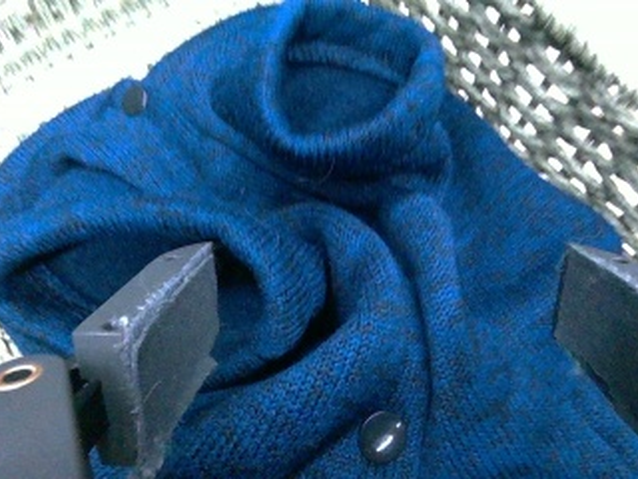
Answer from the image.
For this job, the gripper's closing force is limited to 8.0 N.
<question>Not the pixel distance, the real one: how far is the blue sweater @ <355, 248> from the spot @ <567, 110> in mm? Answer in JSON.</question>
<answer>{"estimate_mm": 76}</answer>
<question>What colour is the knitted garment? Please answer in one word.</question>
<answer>Blue</answer>
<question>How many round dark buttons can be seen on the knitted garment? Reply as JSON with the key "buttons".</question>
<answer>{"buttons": 2}</answer>
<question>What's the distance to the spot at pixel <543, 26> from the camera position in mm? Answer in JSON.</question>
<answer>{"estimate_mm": 115}</answer>
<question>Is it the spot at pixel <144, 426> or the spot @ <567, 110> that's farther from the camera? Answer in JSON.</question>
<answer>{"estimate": "spot @ <567, 110>"}</answer>
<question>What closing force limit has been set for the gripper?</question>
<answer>The gripper's closing force is limited to 8.0 N.</answer>
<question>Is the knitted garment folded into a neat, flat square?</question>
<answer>No, it is lying in a crumpled heap.</answer>
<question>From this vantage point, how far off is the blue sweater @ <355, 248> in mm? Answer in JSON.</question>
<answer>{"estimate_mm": 114}</answer>
